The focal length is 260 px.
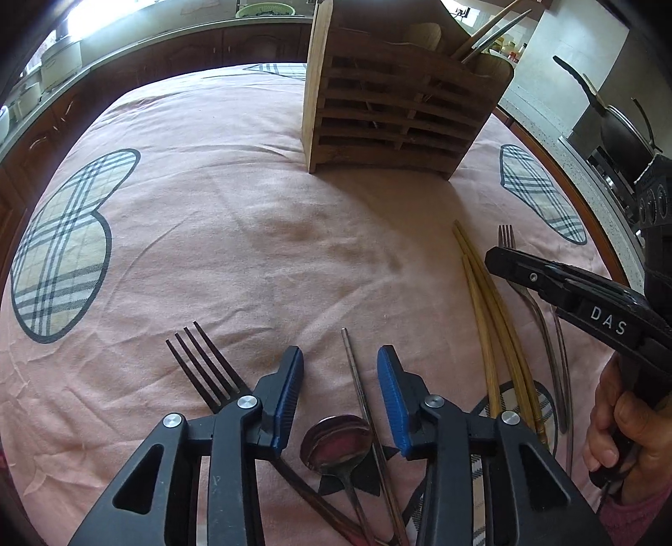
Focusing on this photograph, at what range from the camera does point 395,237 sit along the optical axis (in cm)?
16.6

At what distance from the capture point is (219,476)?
0.046 meters

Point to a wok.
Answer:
(618, 126)

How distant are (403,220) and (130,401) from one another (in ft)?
0.665

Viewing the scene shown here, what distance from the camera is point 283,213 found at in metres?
0.158

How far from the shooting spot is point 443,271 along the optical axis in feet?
0.530

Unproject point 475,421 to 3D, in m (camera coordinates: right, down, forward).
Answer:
(0.046, 0.045, 0.070)

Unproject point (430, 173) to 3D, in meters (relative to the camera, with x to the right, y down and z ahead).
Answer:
(0.084, -0.105, 0.211)

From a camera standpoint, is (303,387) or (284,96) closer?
(303,387)

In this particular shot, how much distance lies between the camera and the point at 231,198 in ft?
0.515

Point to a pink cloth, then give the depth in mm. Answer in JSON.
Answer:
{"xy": [210, 231], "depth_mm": 142}

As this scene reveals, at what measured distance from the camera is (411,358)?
0.131m

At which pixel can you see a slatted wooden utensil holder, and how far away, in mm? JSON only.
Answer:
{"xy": [391, 114], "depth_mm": 148}

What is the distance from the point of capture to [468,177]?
0.747ft

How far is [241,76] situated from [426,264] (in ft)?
1.262

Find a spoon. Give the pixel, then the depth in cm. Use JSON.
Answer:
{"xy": [338, 441], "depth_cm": 9.3}

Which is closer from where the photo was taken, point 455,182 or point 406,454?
point 406,454

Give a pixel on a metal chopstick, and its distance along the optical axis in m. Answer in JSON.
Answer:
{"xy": [357, 378], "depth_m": 0.121}

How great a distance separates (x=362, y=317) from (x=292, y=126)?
19.5cm

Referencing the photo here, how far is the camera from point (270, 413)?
7.3 cm

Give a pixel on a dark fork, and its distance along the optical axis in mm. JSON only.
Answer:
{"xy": [206, 366], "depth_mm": 108}

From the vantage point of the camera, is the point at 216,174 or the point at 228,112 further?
the point at 228,112

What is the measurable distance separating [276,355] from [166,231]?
107mm
